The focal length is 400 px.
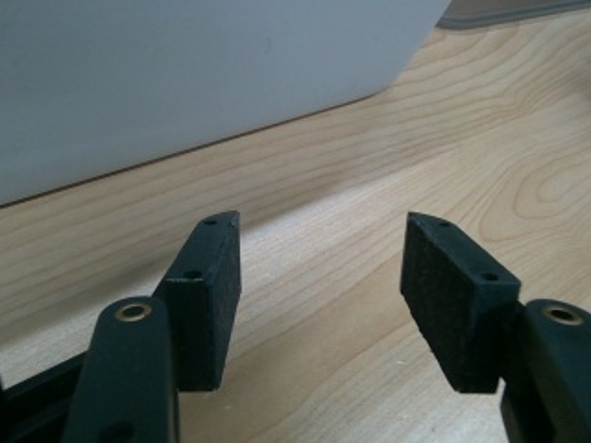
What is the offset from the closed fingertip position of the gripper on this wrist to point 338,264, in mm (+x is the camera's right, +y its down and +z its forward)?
(10, 9, 39)

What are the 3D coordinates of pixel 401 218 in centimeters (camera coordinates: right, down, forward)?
(4.6, -0.1, 17.4)

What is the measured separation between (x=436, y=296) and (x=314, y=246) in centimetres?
7.3

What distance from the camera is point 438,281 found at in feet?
0.277

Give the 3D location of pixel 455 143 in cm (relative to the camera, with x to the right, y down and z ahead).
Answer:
(8.3, -4.1, 21.1)

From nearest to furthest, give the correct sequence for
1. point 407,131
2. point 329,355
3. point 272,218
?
point 329,355
point 272,218
point 407,131

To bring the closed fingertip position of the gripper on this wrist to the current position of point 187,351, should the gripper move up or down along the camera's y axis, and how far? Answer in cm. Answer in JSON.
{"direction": "down", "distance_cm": 1.7}

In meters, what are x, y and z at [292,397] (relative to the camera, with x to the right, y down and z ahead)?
(-0.001, 0.055, 0.124)

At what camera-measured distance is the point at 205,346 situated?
2.90 inches

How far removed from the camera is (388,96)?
8.44 inches

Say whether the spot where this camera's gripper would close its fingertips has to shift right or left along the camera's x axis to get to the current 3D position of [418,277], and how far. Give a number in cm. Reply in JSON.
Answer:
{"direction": "right", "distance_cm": 2.2}

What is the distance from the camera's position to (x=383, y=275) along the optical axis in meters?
0.156

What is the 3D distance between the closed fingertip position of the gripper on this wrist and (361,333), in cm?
4.5

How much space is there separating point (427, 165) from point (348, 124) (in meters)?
0.043

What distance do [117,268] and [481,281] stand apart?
0.107 meters

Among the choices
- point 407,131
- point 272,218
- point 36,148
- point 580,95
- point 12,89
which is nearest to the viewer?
point 12,89

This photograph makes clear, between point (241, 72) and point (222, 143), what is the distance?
0.041m

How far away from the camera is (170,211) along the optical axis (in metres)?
0.143

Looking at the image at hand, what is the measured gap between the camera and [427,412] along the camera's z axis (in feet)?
0.440

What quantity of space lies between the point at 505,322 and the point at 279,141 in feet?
0.409

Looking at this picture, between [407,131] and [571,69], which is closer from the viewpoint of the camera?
[407,131]

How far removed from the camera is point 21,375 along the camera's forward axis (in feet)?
0.347

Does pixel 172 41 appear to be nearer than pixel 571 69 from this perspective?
Yes

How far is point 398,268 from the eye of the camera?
6.29 inches

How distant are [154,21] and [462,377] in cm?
10.4

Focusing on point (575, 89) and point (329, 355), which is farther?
point (575, 89)

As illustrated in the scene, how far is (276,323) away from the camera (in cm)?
13.4
